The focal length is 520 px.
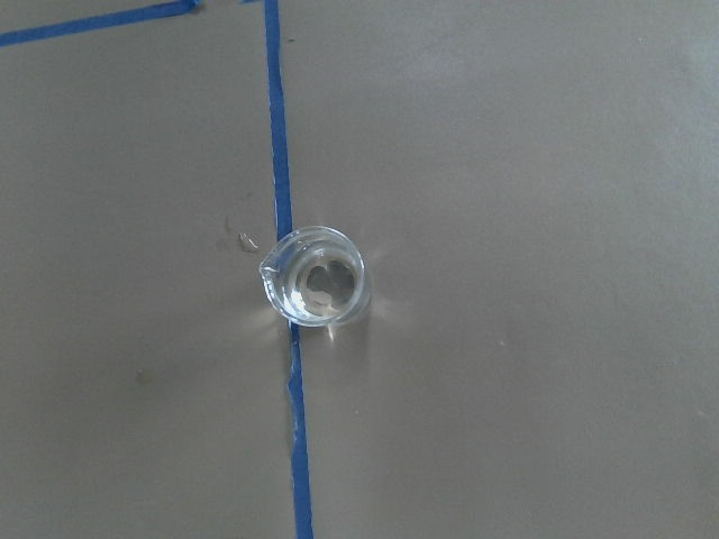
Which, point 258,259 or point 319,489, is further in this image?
point 258,259

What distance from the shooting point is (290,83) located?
0.335 metres

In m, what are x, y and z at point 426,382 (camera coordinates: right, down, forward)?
(0.038, 0.066, 0.300)

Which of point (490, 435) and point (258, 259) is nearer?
point (490, 435)

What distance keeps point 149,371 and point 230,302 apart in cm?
6.6

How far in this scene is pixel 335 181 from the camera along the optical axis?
1.059 feet

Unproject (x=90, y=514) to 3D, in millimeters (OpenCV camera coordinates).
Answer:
(-164, 150, 314)

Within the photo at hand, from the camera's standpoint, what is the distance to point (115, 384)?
323mm

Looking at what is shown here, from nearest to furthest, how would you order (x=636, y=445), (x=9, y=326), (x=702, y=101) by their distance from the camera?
1. (x=636, y=445)
2. (x=702, y=101)
3. (x=9, y=326)

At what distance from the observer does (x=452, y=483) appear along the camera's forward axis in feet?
0.952

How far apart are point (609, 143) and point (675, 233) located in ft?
0.208

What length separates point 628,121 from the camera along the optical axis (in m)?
0.305

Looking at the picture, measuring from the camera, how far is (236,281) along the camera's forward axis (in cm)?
32.2

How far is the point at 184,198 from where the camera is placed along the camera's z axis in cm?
33.4

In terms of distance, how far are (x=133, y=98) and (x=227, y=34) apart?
3.01 inches

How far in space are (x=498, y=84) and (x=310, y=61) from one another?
0.393 feet

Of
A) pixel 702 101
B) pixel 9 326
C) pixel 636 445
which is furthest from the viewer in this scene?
pixel 9 326

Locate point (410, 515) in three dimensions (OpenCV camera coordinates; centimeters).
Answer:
(2.8, 13.9, 29.0)

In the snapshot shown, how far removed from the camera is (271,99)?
1.102ft

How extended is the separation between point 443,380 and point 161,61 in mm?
278

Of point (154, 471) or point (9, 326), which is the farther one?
point (9, 326)

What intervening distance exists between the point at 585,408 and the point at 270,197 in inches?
8.75

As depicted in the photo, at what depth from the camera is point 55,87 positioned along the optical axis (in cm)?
35.8
